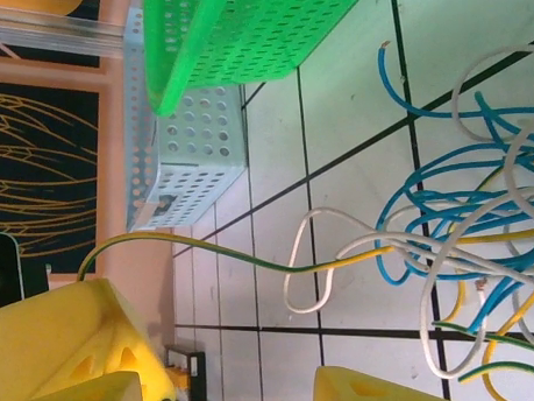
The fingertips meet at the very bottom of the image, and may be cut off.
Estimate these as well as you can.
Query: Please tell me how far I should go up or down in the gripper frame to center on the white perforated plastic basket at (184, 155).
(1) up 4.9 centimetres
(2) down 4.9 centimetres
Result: 2
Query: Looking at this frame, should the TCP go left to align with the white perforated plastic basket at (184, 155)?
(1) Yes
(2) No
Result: 1
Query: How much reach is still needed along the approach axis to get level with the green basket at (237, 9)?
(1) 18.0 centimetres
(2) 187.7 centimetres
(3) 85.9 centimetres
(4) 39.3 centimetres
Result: 1
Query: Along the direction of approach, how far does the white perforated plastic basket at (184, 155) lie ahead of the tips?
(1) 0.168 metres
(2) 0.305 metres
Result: 2
